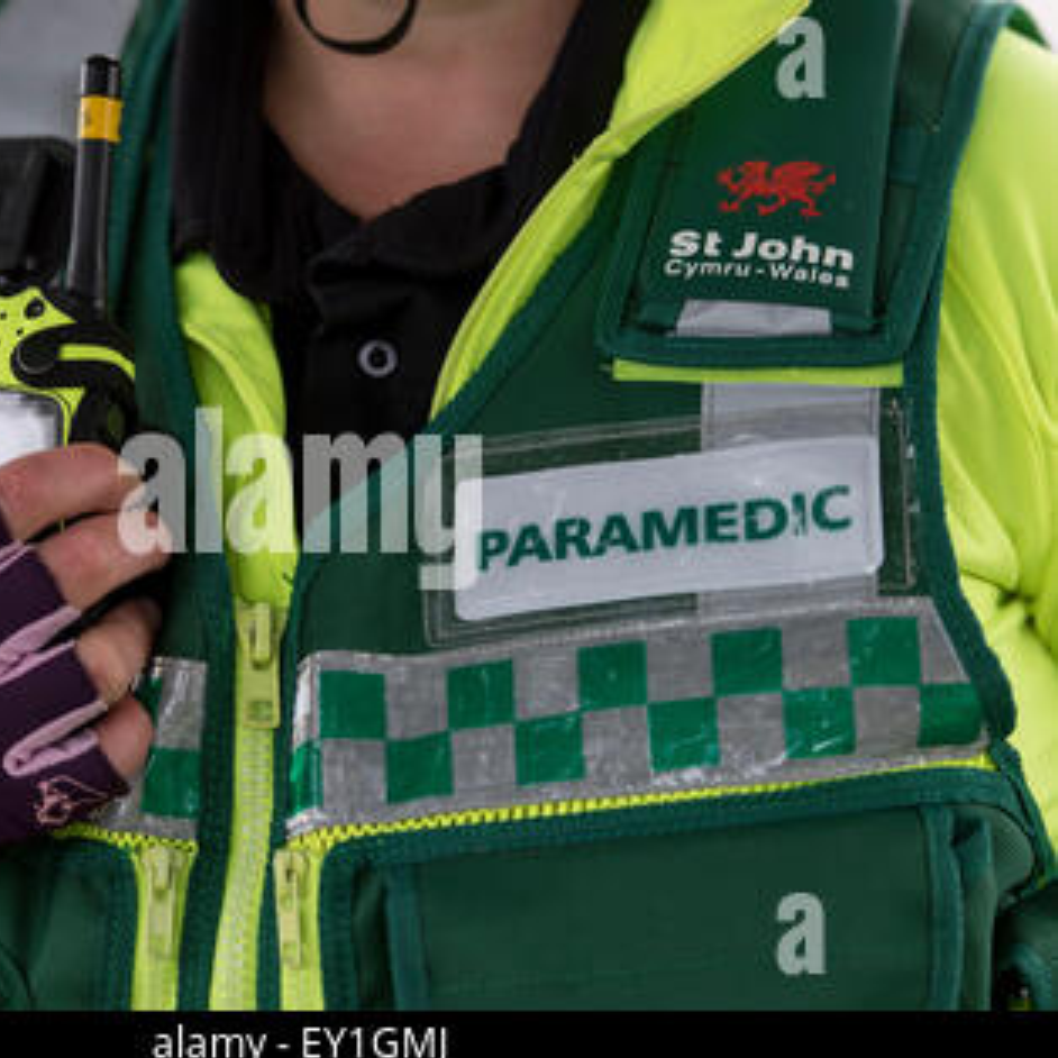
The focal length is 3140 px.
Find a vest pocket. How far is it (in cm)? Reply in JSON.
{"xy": [689, 914], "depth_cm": 88.5}
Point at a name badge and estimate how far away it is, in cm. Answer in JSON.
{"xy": [668, 527], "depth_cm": 90.7}
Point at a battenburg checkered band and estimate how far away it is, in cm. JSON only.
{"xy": [628, 716], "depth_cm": 89.7}
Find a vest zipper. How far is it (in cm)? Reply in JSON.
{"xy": [247, 806], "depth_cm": 92.5}
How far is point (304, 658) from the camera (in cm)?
91.8
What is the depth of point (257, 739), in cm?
92.8
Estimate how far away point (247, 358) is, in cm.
95.9
